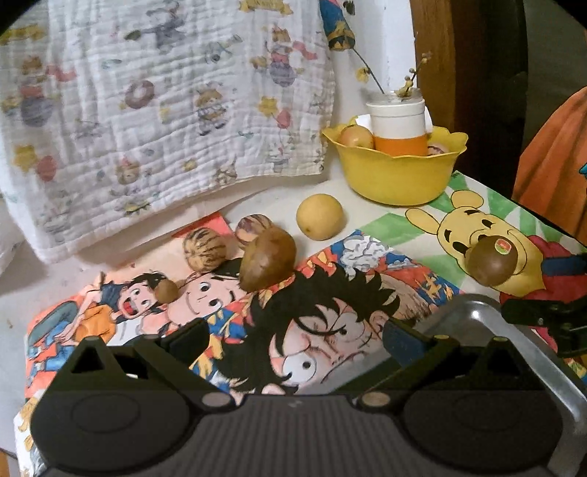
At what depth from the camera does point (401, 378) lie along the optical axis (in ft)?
0.224

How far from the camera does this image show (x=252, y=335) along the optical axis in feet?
0.803

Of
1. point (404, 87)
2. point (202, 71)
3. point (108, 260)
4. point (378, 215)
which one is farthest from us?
point (378, 215)

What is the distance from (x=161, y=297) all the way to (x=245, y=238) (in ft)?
0.390

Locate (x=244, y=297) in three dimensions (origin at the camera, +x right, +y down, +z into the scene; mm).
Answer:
(-56, 46, 284)

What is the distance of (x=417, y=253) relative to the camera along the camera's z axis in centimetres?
29.9

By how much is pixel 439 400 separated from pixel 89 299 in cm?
40.5

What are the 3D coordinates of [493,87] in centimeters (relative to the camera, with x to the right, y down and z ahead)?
(44.1, -37.5, 39.9)

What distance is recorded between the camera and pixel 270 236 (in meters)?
0.275

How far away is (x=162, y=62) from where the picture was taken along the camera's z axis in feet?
0.721

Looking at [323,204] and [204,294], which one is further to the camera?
[323,204]

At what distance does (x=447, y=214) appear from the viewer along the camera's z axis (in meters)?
0.351

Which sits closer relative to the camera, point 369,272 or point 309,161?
point 369,272

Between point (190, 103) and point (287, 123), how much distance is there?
13.5 centimetres

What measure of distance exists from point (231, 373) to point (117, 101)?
0.304 metres

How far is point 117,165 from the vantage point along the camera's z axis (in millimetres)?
247

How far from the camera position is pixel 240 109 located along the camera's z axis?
0.301m

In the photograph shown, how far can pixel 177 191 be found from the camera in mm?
309

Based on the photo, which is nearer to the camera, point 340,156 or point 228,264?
point 228,264

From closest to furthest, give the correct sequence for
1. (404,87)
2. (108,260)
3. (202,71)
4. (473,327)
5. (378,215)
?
(473,327) → (202,71) → (404,87) → (108,260) → (378,215)

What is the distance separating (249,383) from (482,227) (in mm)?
353

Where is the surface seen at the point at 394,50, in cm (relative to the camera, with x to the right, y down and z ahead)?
(18.4, -38.6, 38.0)

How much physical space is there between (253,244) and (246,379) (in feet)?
0.434
